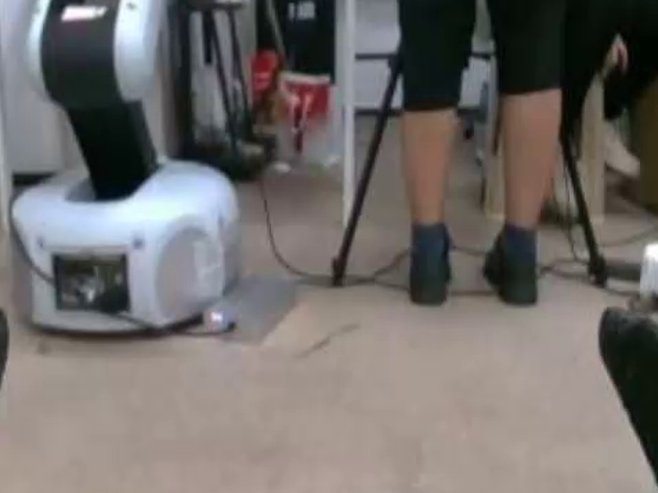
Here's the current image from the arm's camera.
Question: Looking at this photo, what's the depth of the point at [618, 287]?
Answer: 1.70 m

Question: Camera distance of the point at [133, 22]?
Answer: 1.29 m

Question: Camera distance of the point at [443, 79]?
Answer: 1.52 m

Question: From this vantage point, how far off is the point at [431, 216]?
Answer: 1.58 m

